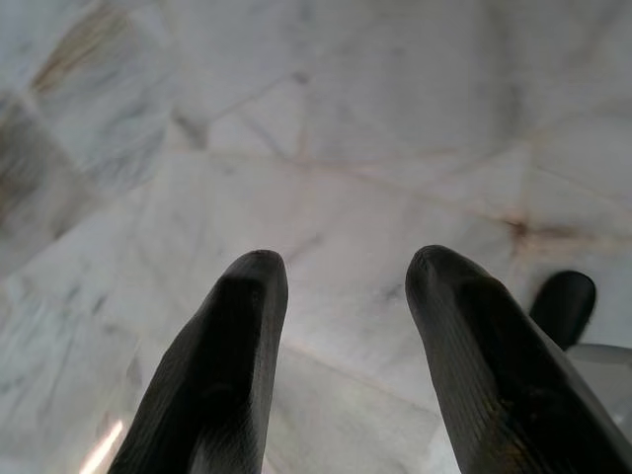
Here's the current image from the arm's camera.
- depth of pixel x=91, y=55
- About 94.8 cm
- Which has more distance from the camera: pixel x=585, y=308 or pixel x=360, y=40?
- Pixel x=360, y=40
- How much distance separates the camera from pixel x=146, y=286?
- About 85.4 cm
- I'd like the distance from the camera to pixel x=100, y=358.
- About 86.5 cm
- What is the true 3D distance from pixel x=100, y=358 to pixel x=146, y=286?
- About 19.2 cm
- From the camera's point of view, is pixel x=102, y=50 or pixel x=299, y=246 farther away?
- Pixel x=102, y=50
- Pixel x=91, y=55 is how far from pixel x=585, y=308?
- About 114.4 cm
